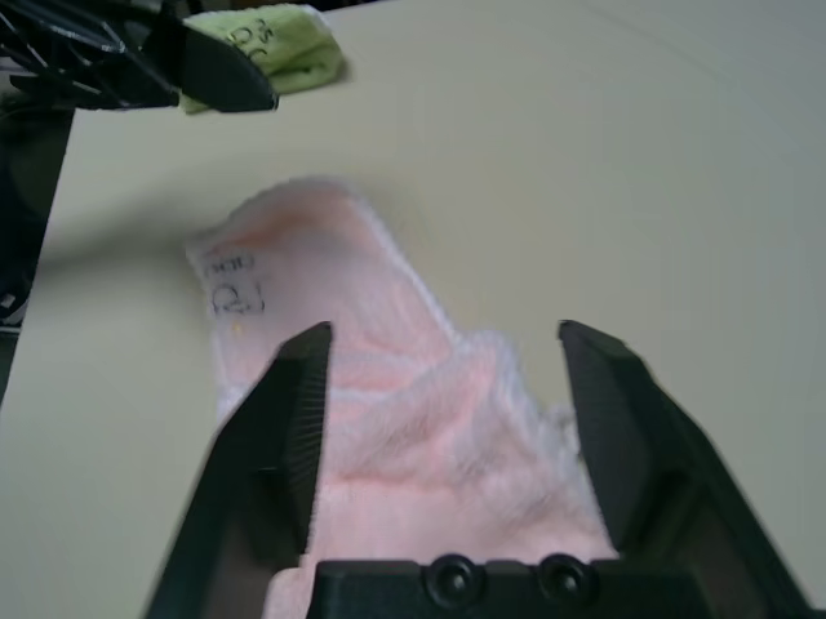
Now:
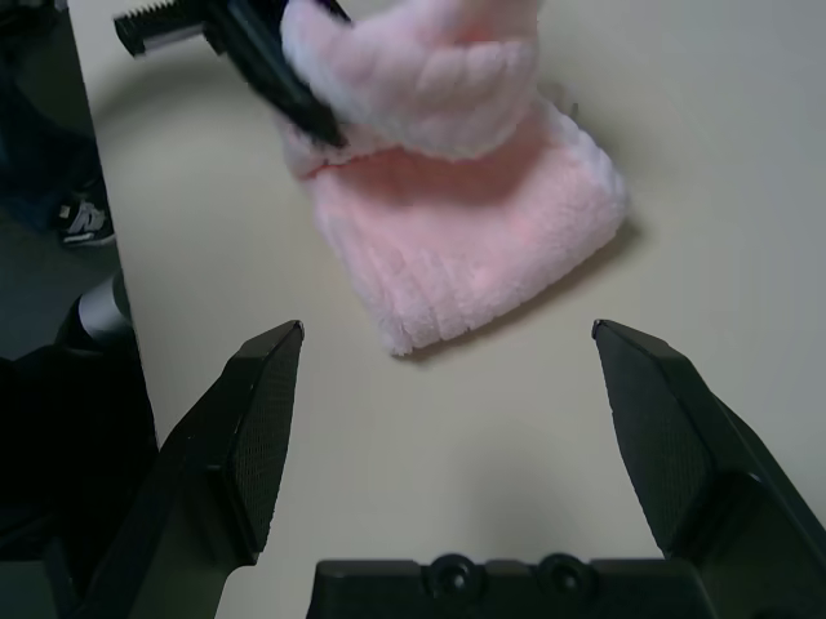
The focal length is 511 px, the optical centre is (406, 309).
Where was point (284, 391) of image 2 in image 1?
on the gripper
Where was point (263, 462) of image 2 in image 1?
on the gripper
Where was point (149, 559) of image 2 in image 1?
on the gripper
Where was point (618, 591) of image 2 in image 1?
on the gripper
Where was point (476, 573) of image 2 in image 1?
on the gripper
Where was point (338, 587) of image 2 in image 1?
on the gripper
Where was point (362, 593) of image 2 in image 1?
on the gripper
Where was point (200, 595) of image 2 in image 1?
on the gripper
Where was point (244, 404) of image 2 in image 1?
on the gripper
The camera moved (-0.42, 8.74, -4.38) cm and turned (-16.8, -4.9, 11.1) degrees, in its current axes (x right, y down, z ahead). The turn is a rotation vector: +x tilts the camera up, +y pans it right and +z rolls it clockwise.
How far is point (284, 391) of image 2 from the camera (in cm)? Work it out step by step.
In image 1: it moves with the camera, so can't triangulate
Depth ≈ 11.3 cm
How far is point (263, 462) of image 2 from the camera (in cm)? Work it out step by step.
In image 1: it moves with the camera, so can't triangulate
Depth ≈ 9.8 cm
